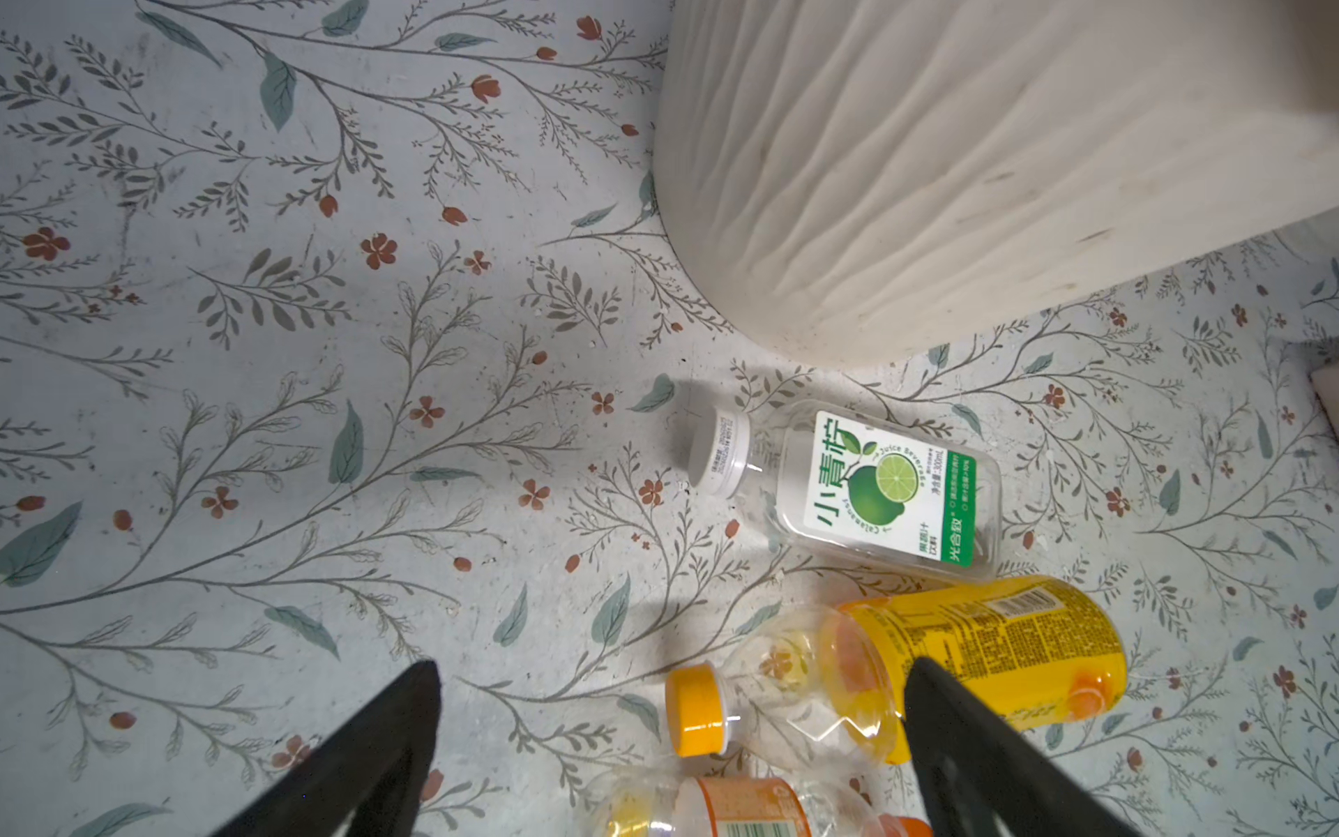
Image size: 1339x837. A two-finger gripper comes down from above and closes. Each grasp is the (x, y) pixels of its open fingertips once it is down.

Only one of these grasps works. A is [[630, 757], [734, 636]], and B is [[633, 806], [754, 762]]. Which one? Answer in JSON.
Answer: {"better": "A", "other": "misses"}

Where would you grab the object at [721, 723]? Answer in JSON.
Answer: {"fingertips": [[637, 700], [729, 681]]}

